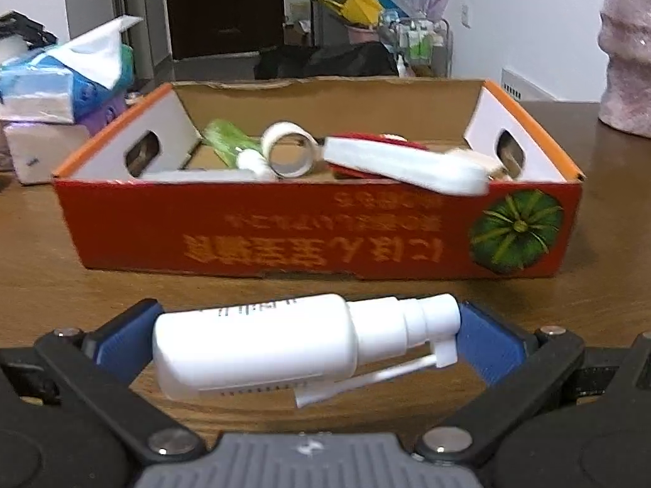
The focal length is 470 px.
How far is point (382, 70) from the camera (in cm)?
152.8
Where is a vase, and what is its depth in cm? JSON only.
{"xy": [647, 15], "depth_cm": 41.9}
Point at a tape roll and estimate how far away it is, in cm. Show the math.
Location: (284, 131)
Edge pixels: (271, 126), (307, 171)
Size in pixels = √((307 − 271)² + (171 − 126)²) = 58 px
Actual size ≈ 5.2 cm
Distance = focal length × actual size / size in pixels = 470 × 5.2 / 58 = 42.1 cm
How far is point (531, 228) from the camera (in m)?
0.255
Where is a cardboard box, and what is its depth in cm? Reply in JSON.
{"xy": [127, 216], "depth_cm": 27.2}
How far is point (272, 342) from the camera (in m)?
0.126
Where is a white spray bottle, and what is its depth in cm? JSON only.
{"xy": [305, 344], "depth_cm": 12.7}
